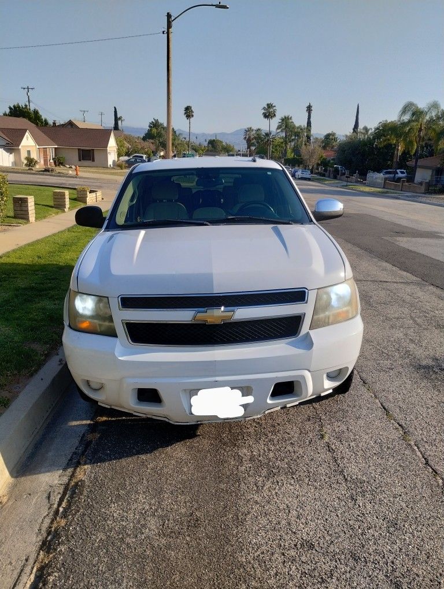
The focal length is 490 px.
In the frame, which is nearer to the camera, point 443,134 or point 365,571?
point 365,571

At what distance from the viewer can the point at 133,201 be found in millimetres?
4473

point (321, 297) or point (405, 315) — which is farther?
point (405, 315)

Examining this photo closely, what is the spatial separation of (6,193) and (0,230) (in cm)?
100

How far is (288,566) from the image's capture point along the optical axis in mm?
2346

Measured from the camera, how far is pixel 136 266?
3.04 m

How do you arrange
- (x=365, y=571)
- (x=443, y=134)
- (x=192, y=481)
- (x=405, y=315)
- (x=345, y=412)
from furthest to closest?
(x=443, y=134) → (x=405, y=315) → (x=345, y=412) → (x=192, y=481) → (x=365, y=571)

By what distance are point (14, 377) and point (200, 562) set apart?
2273 millimetres

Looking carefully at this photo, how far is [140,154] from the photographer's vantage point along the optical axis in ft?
235

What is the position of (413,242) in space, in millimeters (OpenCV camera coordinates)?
(4741, -1280, 12227)

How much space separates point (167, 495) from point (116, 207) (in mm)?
2470

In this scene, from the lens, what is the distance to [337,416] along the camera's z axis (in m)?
3.71

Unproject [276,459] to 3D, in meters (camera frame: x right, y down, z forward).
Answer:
(0.35, 1.06, 3.18)

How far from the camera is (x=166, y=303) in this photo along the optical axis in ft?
9.30

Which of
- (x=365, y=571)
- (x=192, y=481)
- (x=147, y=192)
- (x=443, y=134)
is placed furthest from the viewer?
(x=443, y=134)

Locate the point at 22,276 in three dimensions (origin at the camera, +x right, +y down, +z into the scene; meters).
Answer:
(-2.81, -0.26, 6.97)

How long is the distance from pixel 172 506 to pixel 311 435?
117cm

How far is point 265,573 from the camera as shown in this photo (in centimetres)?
231

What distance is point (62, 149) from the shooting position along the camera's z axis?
2445 inches

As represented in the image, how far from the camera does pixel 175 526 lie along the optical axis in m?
2.60

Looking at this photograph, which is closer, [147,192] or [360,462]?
[360,462]

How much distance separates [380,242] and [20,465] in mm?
10739

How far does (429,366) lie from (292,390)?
2221mm
